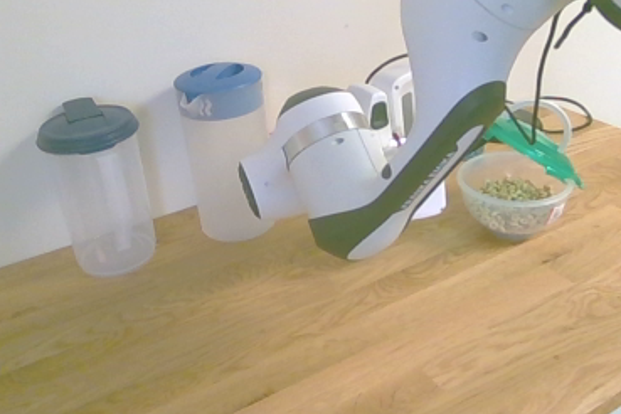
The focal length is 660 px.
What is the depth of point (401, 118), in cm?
80.1
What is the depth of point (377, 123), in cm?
76.5
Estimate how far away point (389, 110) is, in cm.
77.7
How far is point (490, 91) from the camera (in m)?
0.528
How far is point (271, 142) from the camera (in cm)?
70.7
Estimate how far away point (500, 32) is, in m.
0.495
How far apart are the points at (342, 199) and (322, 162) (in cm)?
4.3
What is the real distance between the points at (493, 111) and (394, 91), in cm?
24.4
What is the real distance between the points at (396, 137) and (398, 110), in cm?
3.3
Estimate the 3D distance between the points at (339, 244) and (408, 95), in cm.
23.4
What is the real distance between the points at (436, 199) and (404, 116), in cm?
12.7
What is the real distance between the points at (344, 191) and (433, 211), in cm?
25.8
